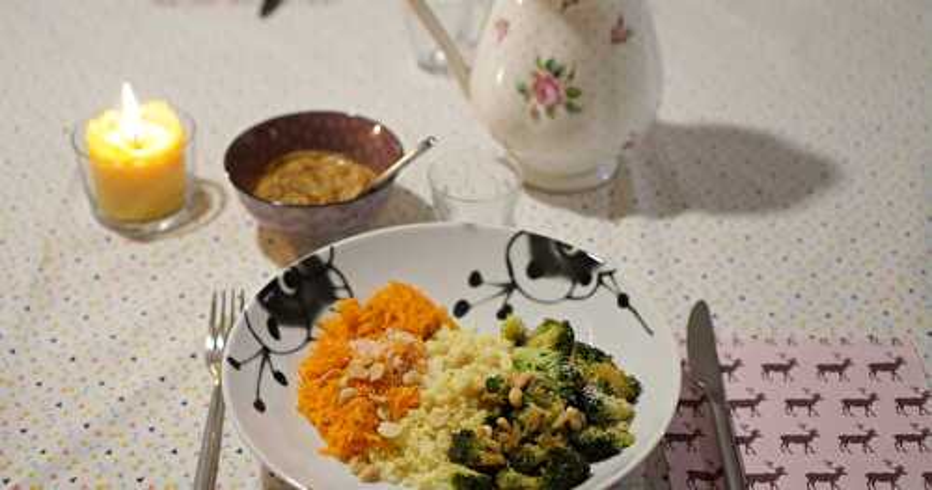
1. How long do you think the lit candle at pixel <137, 161> is?
1) 9 cm 2) 14 cm
1
2. Please tell me the depth of the spoon as seen from the camera.
1) 49 cm 2) 97 cm
2
3. How much is the width of the glass candle holder?
1) 5 cm 2) 8 cm 3) 3 cm
2
4. Is the breadth of the drinking glass at pixel <474, 190> smaller than 9.1 cm?
1) Yes 2) No
1
5. which is deeper the drinking glass at pixel <474, 190> or the broccoli floret at pixel <601, 442>
1) the drinking glass 2) the broccoli floret
1
6. I need the width of the lit candle at pixel <137, 161>.
1) 3 cm 2) 11 cm 3) 6 cm
3
